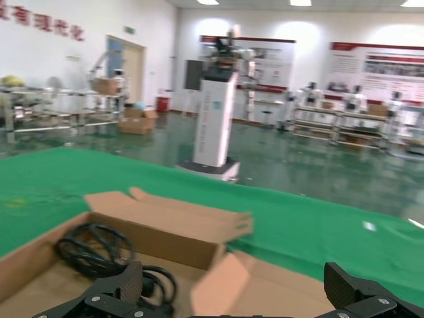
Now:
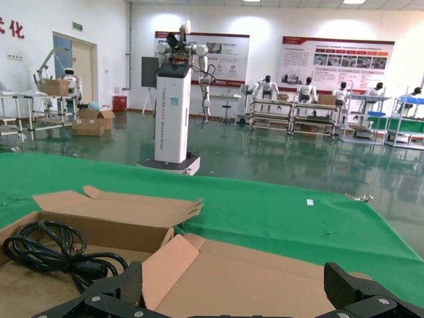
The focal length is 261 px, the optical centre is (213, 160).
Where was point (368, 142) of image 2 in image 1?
[421, 158]
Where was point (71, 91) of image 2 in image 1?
[119, 90]
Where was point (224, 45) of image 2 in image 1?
[269, 50]
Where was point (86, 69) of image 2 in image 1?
[134, 71]
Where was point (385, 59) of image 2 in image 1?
out of view
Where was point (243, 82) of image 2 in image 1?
[285, 88]
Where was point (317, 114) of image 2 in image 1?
[365, 125]
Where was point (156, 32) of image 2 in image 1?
[202, 36]
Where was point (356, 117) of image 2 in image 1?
[409, 130]
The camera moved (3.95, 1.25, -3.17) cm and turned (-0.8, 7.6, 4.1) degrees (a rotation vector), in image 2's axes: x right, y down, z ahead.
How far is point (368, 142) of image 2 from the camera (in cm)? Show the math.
Same point in image 1: (421, 158)
Lens distortion: small
Without the rotation = (421, 158) rotated by (0.8, -7.6, -4.1) degrees = (369, 142)
Parallax in x = 369 − 368 = 1 px, too small to triangulate
Depth ≈ 549.9 cm
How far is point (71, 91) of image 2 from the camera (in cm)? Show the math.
Same point in image 1: (119, 90)
Lens distortion: small
Without the rotation = (119, 90) rotated by (0.8, -7.6, -4.1) degrees = (72, 90)
Parallax in x = 72 − 71 = 1 px, too small to triangulate
Depth ≈ 498.9 cm
